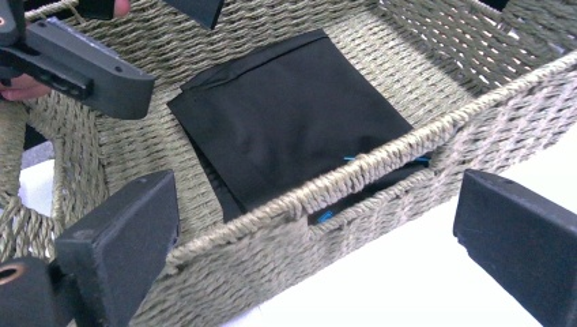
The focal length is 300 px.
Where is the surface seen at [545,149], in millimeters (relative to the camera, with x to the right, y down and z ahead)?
(216, -12, 247)

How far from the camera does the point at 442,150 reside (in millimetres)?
154

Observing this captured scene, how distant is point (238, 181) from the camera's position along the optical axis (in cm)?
22.5

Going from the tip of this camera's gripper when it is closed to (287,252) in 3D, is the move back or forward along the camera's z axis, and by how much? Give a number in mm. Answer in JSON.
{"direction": "forward", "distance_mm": 48}

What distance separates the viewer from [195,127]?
0.262m

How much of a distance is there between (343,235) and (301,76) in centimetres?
17.2

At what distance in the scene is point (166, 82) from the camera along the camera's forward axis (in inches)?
13.07

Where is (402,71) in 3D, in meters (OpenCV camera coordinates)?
(0.120, -0.096, 0.311)

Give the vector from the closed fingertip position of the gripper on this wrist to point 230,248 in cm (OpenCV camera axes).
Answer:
(-3.3, 2.9, 1.1)

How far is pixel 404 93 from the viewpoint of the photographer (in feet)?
0.967

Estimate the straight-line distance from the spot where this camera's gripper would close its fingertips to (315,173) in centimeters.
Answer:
10.8

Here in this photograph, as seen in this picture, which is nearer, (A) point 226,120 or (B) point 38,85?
(B) point 38,85

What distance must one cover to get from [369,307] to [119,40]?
1.038 feet

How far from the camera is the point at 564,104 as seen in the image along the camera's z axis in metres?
0.189

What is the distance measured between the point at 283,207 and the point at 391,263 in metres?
0.132

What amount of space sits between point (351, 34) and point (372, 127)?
6.18 inches

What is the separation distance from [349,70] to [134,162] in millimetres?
230

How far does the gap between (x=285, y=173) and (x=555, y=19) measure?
0.729ft

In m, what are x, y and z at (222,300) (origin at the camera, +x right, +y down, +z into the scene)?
(-0.038, 0.079, 0.169)

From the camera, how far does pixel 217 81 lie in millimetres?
284

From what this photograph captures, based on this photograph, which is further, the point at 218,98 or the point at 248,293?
the point at 218,98

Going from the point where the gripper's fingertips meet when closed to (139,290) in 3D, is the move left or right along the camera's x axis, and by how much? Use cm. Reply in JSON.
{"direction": "left", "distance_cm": 4.3}

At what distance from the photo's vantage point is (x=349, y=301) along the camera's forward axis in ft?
0.675

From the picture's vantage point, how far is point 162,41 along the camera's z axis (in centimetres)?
29.9

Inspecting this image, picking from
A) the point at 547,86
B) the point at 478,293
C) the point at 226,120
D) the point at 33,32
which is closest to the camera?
the point at 33,32

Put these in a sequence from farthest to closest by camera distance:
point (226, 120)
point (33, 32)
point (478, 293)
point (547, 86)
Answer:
point (226, 120) > point (478, 293) > point (547, 86) > point (33, 32)

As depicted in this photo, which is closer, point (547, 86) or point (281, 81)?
point (547, 86)
